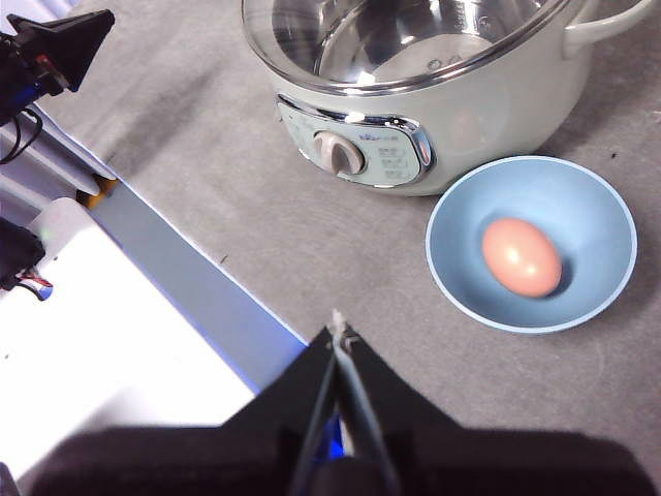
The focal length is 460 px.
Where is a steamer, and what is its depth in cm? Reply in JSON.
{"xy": [434, 115], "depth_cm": 28.5}
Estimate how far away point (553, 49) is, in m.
0.274
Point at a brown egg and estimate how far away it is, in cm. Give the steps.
Pixel: (523, 256)
Opposite edges: (485, 228), (557, 286)
Size in pixels = √((557 − 485)² + (286 − 228)²) = 92 px
True size ≈ 5.9 cm
Distance from the camera = focal length × true size / size in pixels = 460 × 5.9 / 92 = 29.5 cm
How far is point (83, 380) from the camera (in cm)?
41.9
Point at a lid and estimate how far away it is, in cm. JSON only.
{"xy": [403, 36], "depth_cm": 44.4}
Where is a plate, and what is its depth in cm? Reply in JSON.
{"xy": [454, 233], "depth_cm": 33.5}
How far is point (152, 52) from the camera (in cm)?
60.2
